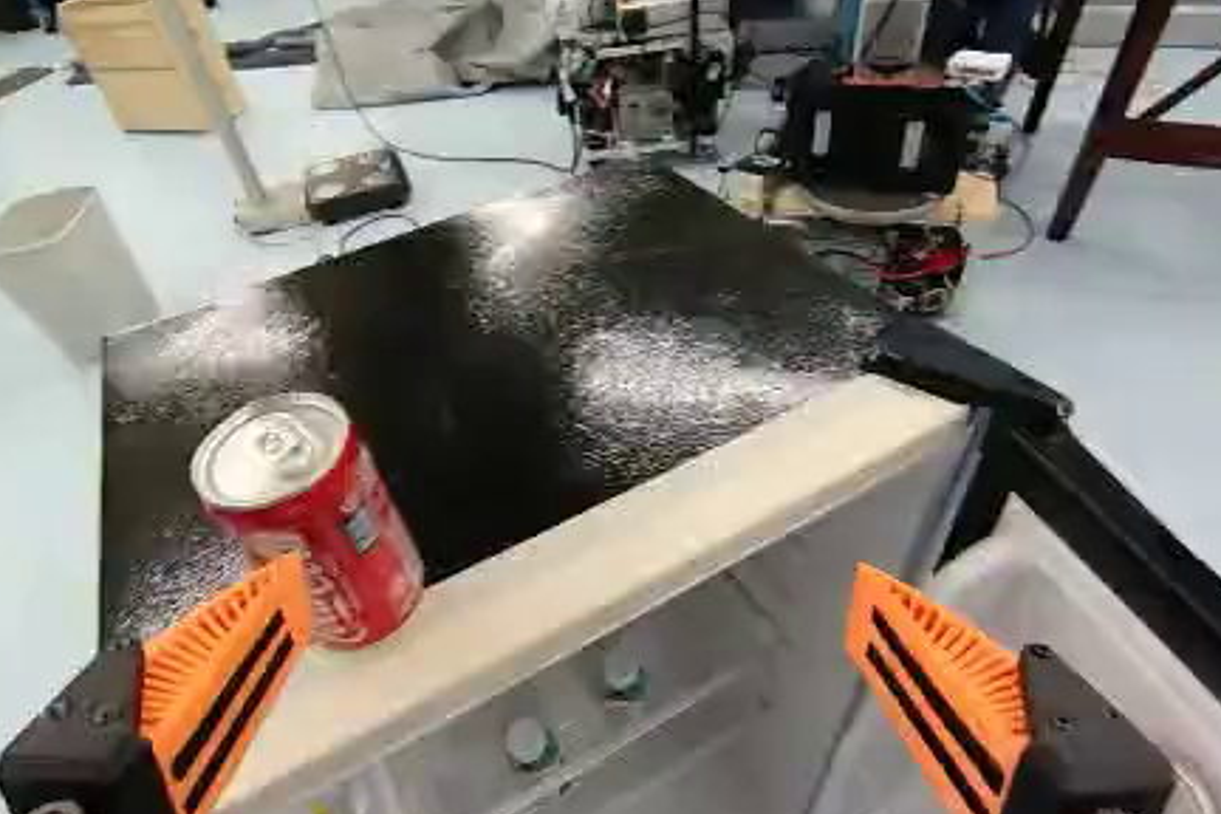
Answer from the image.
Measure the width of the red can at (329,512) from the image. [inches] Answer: 2.4 inches wide.
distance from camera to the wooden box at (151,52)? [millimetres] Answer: Estimated at 2870 millimetres.
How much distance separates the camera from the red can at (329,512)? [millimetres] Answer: Around 261 millimetres.
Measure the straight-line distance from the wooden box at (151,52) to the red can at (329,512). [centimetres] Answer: Close to 355.9 centimetres.
